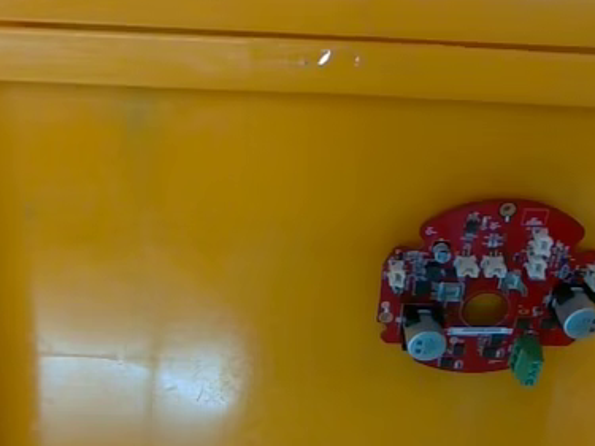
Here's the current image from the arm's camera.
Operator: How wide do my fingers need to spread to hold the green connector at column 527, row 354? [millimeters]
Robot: 14 mm.
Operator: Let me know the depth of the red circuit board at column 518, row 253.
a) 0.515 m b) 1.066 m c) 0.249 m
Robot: c) 0.249 m
